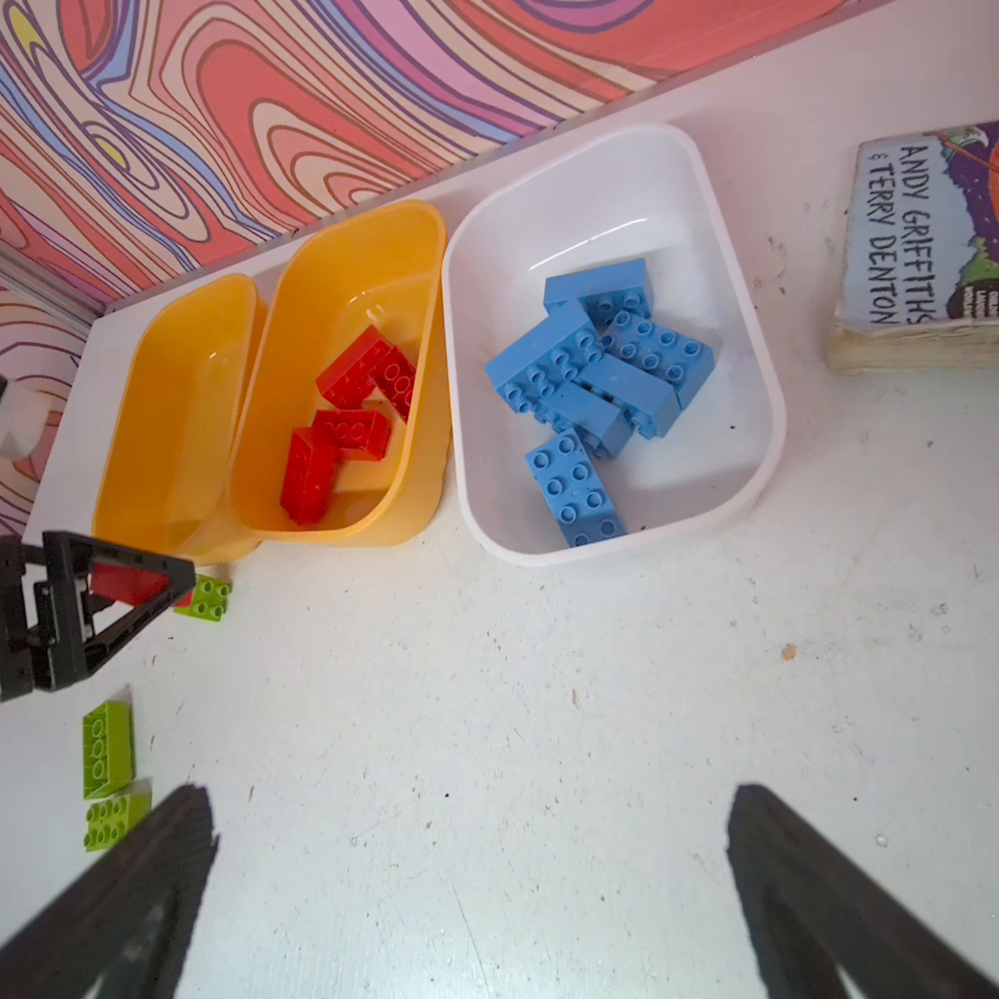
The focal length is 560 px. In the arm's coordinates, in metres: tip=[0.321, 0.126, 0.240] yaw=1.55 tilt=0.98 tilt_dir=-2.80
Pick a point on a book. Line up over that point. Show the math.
Book: at (969, 289)
Spot straight below the gripper: (670, 781)
Gap right in the picture: about 0.169 m
Gap up in the picture: about 0.195 m
Picture right, in the arm's axes = (cos(yaw), sin(yaw)) = (cos(1.55), sin(1.55)) = (0.021, 1.000)
Picture up, in the arm's axes = (-sin(yaw), cos(yaw)) = (-1.000, 0.021)
Move = gap right * picture right + gap up * picture up = 0.169 * (0.021, 1.000) + 0.195 * (-1.000, 0.021) = (-0.191, 0.173) m
Target = tip + move = (0.321, 0.126) + (-0.191, 0.173) = (0.130, 0.299) m
Length of the move = sqrt((-0.191)^2 + 0.173^2) = 0.258 m
Lined up to begin with (within 0.02 m)? 0.258 >= 0.02, so no
